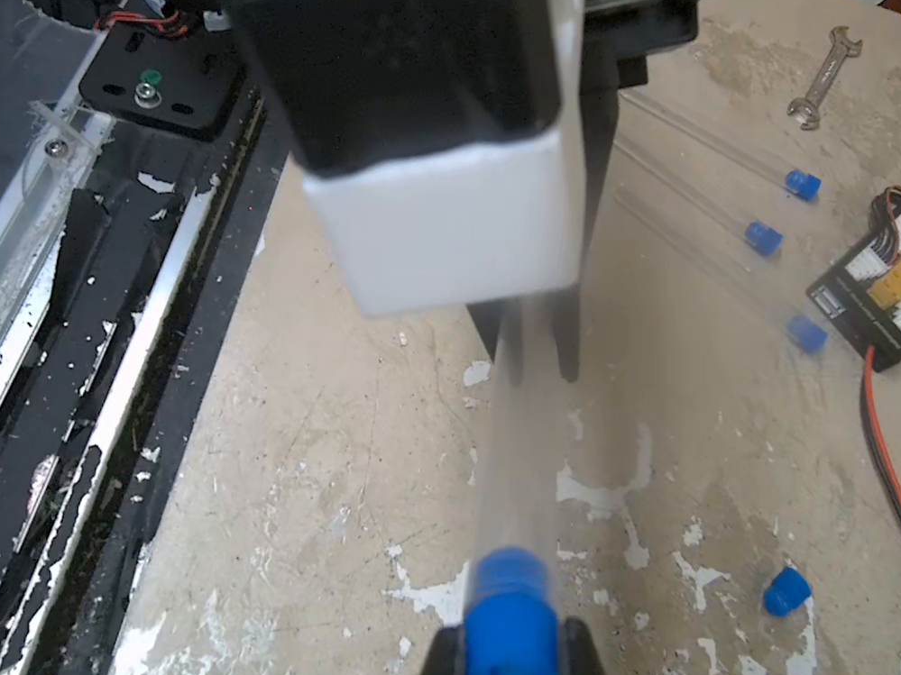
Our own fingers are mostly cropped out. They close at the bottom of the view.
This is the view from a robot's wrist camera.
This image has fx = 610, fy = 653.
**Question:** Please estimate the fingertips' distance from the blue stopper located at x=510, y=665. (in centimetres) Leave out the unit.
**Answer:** 1.0

